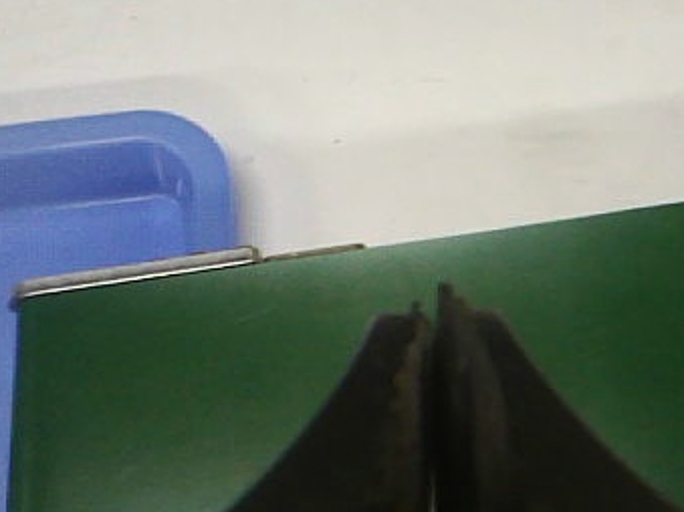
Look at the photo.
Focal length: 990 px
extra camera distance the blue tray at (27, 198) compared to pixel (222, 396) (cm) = 9.5
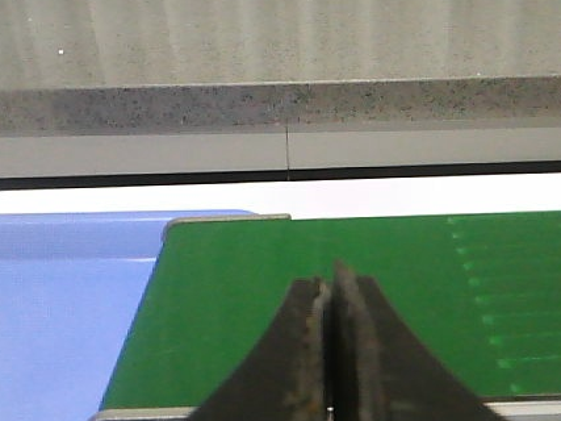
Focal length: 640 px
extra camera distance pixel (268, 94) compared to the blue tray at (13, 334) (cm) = 12.6
